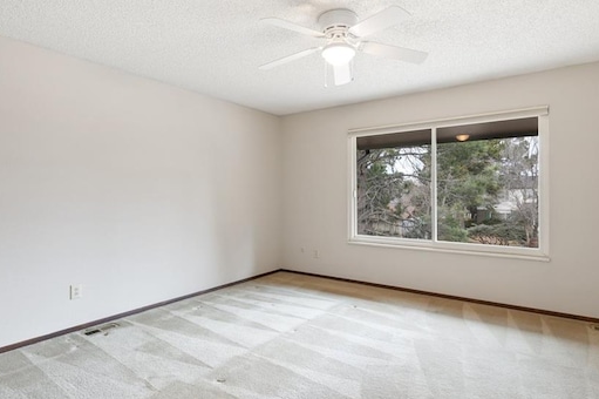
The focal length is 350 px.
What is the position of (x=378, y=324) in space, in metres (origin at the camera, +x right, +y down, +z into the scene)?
(0.72, 1.14, 3.16)

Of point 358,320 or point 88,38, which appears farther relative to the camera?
point 358,320

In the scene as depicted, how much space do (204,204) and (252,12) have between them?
2475 mm

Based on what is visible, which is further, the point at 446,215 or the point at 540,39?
the point at 446,215

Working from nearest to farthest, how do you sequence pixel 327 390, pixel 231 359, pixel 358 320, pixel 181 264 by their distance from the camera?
pixel 327 390
pixel 231 359
pixel 358 320
pixel 181 264

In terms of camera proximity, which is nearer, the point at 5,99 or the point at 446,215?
the point at 5,99

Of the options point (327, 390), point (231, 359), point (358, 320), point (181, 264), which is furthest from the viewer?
point (181, 264)

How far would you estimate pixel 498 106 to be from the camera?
3553mm

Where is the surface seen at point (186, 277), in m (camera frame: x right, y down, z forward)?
(-1.28, 0.89, 4.02)

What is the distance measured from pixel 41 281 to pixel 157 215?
3.71ft

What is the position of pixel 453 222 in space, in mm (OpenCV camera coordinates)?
(1770, 261, 3926)

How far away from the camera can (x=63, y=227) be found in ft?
9.85

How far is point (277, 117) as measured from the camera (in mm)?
5306

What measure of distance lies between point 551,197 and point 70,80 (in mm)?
4547

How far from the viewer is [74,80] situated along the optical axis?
3.06m

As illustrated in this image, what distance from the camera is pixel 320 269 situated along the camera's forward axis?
494 centimetres

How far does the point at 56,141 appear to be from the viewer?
2.96 m

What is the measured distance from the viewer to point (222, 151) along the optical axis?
4.44m

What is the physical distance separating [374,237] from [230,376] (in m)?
2.69

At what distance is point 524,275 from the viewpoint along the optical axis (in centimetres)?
344

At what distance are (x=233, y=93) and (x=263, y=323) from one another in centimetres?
260

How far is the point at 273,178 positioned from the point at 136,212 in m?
2.17

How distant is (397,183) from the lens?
4371 mm
